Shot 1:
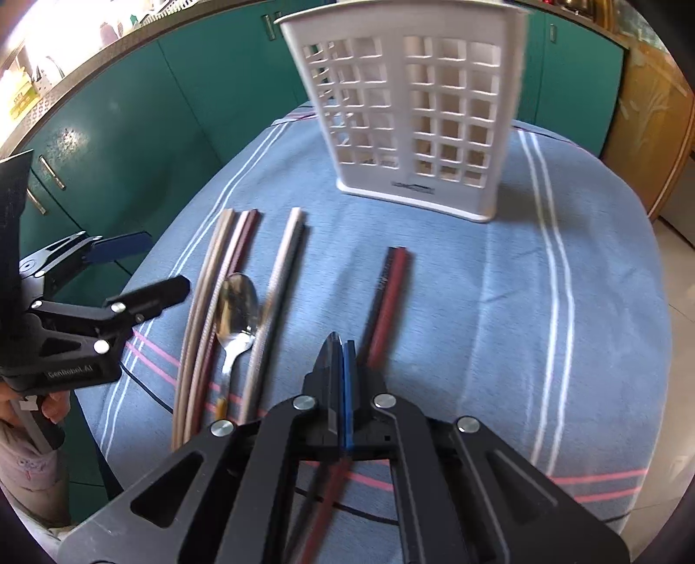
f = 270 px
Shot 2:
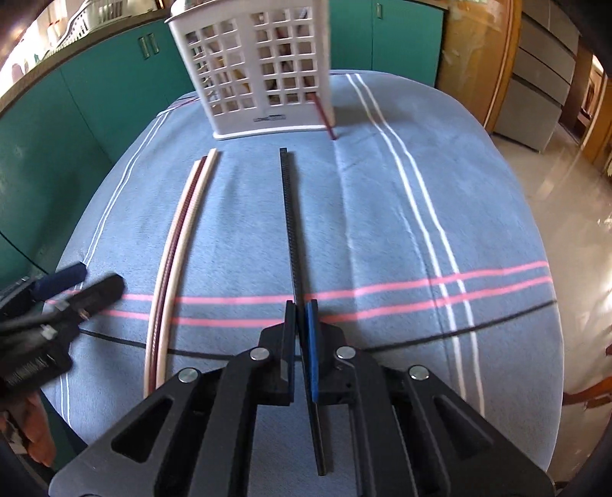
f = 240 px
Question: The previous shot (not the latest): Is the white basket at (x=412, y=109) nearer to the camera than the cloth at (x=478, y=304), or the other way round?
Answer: the white basket

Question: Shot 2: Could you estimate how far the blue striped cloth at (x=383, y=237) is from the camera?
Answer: 6.0 inches

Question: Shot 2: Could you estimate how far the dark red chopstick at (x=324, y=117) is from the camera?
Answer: 8.0 inches

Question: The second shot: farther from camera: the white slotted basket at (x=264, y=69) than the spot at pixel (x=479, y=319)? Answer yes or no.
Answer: yes

